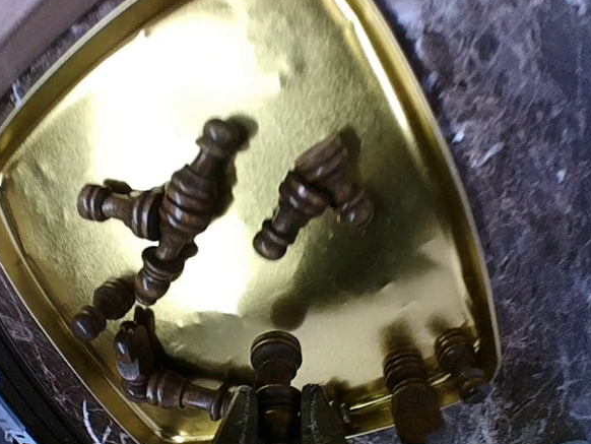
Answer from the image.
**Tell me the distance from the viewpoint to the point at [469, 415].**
~13.5 cm

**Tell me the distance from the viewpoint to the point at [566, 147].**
~9.6 cm

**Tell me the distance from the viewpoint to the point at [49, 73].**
~9.0 cm

